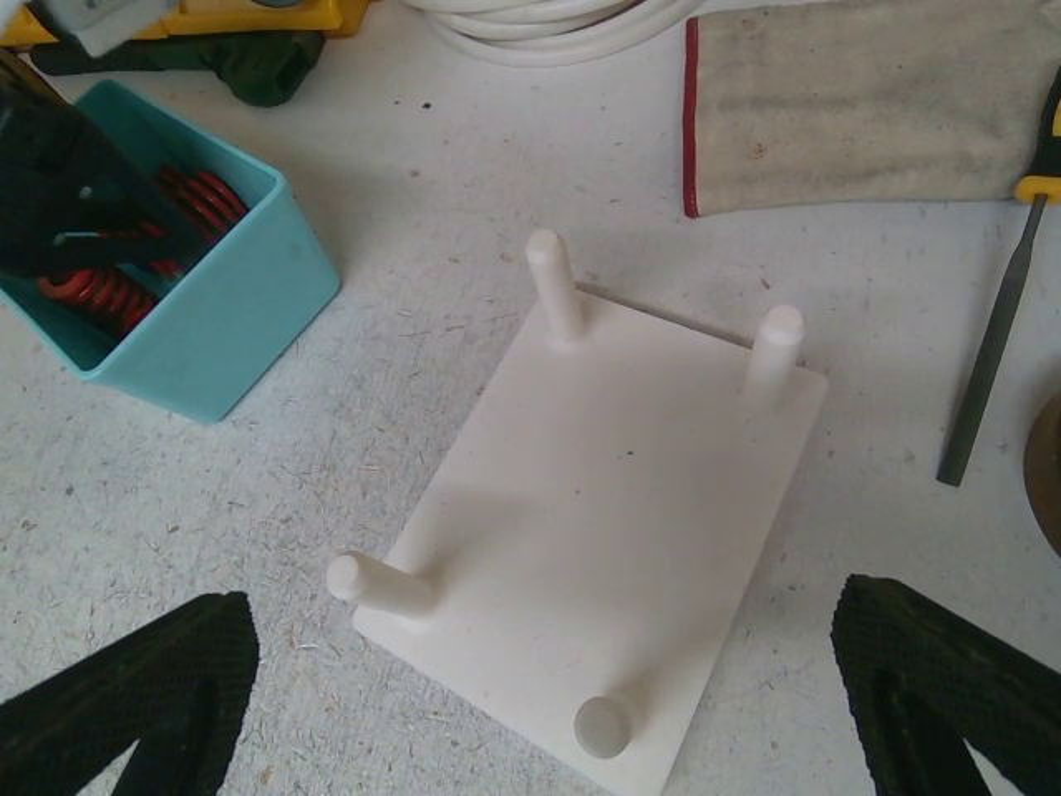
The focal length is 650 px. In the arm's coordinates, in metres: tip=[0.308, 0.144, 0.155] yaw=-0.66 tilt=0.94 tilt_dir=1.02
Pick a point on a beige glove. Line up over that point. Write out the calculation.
Beige glove: pixel (852, 100)
Going straight down, the gripper lands at: (601, 673)
Error right in the picture ~ 0.125 m
Error up in the picture ~ 0.230 m
Picture right, in the arm's axes = (cos(yaw), sin(yaw)) = (cos(-0.66), sin(-0.66)) = (0.790, -0.613)
Picture up, in the arm's axes = (-sin(yaw), cos(yaw)) = (0.613, 0.790)
Move = error right * picture right + error up * picture up = 0.125 * (0.790, -0.613) + 0.230 * (0.613, 0.790) = (0.240, 0.105) m
Target = tip + move = (0.308, 0.144) + (0.240, 0.105) = (0.548, 0.249) m
Length of the move = sqrt(0.240**2 + 0.105**2) = 0.262 m
Lined up already (within 0.02 m)? 0.262 >= 0.02, so no
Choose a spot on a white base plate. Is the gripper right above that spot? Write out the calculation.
White base plate: pixel (587, 529)
Going straight down, the gripper lands at: (601, 673)
Error right in the picture ~ -0.003 m
Error up in the picture ~ 0.047 m
Picture right, in the arm's axes = (cos(yaw), sin(yaw)) = (cos(-0.66), sin(-0.66)) = (0.790, -0.613)
Picture up, in the arm's axes = (-sin(yaw), cos(yaw)) = (0.613, 0.790)
Move = error right * picture right + error up * picture up = -0.003 * (0.790, -0.613) + 0.047 * (0.613, 0.790) = (0.026, 0.039) m
Target = tip + move = (0.308, 0.144) + (0.026, 0.039) = (0.334, 0.183) m
Length of the move = sqrt(0.026**2 + 0.039**2) = 0.047 m
Lined up (within 0.02 m)? 0.047 >= 0.02, so no
